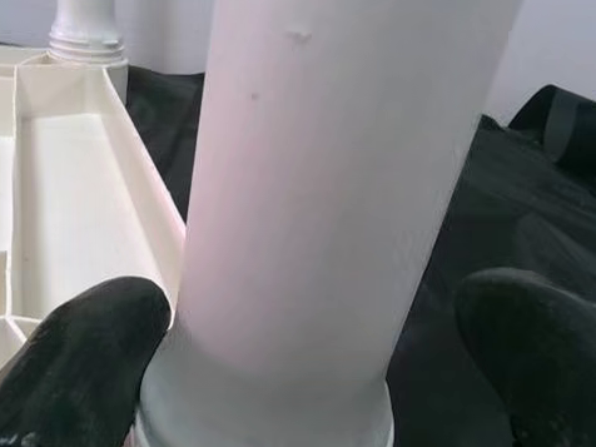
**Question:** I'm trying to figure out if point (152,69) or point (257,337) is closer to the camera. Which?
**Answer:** point (257,337)

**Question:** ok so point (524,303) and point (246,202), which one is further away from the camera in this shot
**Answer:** point (524,303)

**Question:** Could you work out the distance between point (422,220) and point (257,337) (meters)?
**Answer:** 0.026 meters

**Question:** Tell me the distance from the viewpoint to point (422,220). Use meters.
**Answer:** 0.066 meters

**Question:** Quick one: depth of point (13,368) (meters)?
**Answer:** 0.064 meters

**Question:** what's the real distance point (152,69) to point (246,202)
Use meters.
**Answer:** 0.477 meters

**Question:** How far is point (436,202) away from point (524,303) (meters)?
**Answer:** 0.030 meters

